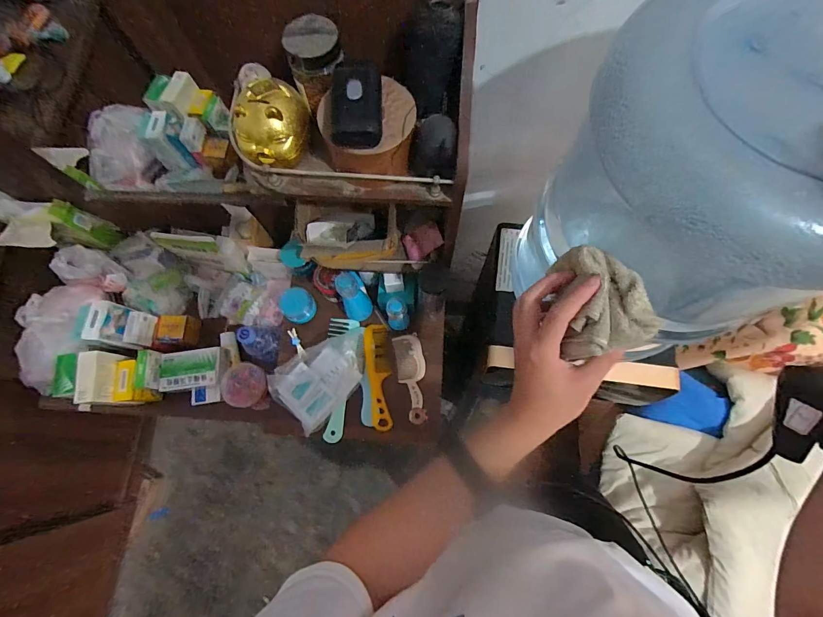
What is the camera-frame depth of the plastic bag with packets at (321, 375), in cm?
70.7
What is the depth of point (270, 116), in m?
0.379
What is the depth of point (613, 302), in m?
0.300
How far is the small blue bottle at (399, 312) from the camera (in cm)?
68.8
